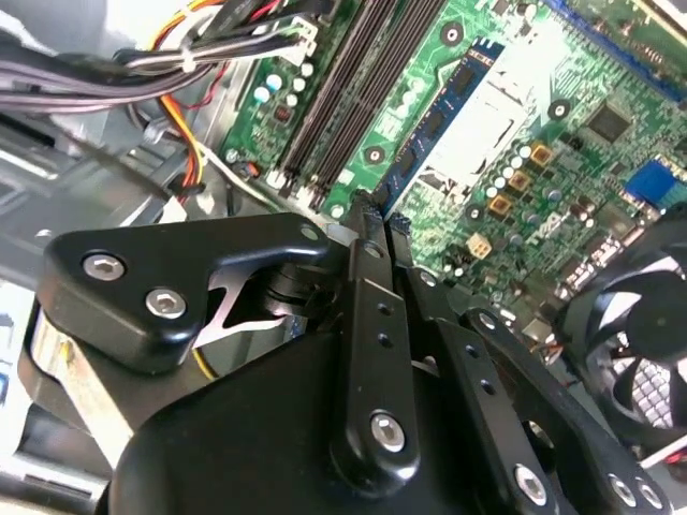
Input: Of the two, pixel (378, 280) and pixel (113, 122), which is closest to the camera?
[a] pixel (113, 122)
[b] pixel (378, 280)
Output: b
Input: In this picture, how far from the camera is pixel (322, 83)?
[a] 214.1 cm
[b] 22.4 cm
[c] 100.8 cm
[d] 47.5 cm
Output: b
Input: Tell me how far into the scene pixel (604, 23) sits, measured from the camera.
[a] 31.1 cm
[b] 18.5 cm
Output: b
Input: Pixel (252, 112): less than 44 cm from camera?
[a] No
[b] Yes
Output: b
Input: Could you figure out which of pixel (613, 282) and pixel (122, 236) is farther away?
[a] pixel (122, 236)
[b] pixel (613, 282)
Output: b
